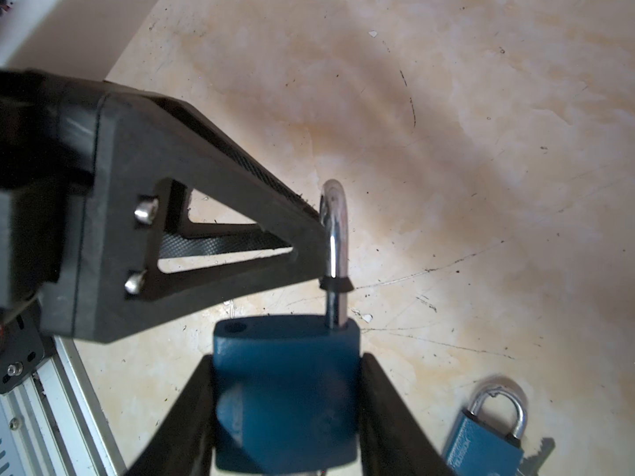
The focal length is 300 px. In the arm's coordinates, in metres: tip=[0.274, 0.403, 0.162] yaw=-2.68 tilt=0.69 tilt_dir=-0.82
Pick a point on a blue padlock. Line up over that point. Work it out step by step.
Blue padlock: pixel (482, 452)
Going straight down, the gripper lands at: (276, 375)
Offset right in the image ≈ 0.100 m
Offset up in the image ≈ -0.079 m
Image right, in the arm's axes = (cos(yaw), sin(yaw)) = (cos(-2.68), sin(-2.68)) = (-0.895, -0.445)
Image up, in the arm's axes = (-sin(yaw), cos(yaw)) = (0.445, -0.895)
Move = offset right × image right + offset up × image up = 0.100 × (-0.895, -0.445) + (-0.079) × (0.445, -0.895) = (-0.125, 0.026) m
Target = tip + move = (0.274, 0.403) + (-0.125, 0.026) = (0.149, 0.429) m
Length of the move = √((-0.125)² + 0.026²) = 0.128 m
Lined up to begin with (within 0.02 m)? 0.128 ≥ 0.02, so no
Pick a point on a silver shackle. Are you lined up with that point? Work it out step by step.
Silver shackle: pixel (332, 206)
Going straight down, the gripper lands at: (276, 375)
Offset right in the image ≈ 0.020 m
Offset up in the image ≈ 0.048 m
Image right, in the arm's axes = (cos(yaw), sin(yaw)) = (cos(-2.68), sin(-2.68)) = (-0.895, -0.445)
Image up, in the arm's axes = (-sin(yaw), cos(yaw)) = (0.445, -0.895)
Move = offset right × image right + offset up × image up = 0.020 × (-0.895, -0.445) + 0.048 × (0.445, -0.895) = (0.003, -0.052) m
Target = tip + move = (0.274, 0.403) + (0.003, -0.052) = (0.277, 0.351) m
Length of the move = √(0.003² + (-0.052)²) = 0.052 m
Lined up (within 0.02 m)? 0.052 ≥ 0.02, so no
